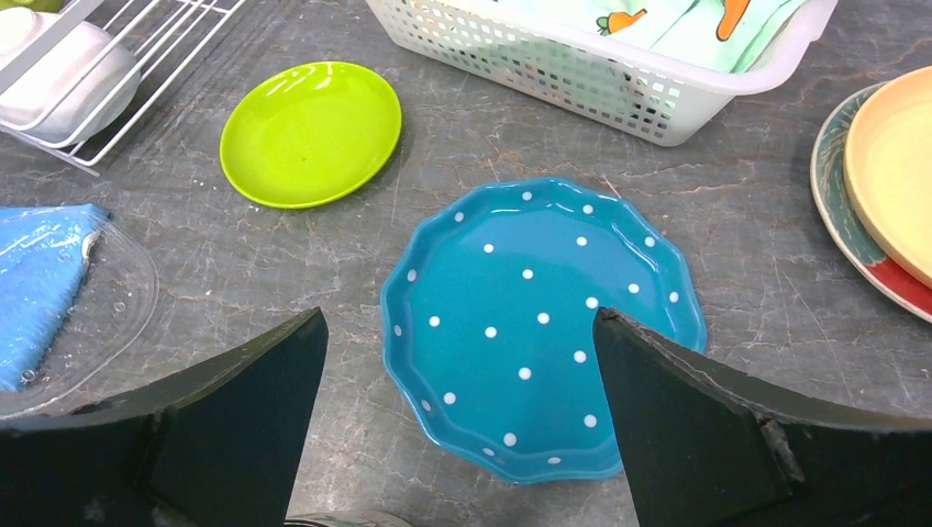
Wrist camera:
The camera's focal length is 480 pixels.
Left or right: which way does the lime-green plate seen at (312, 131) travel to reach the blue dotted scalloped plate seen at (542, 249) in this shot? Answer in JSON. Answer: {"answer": "right"}
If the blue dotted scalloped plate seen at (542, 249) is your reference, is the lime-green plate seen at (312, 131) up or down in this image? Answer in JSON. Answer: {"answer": "up"}
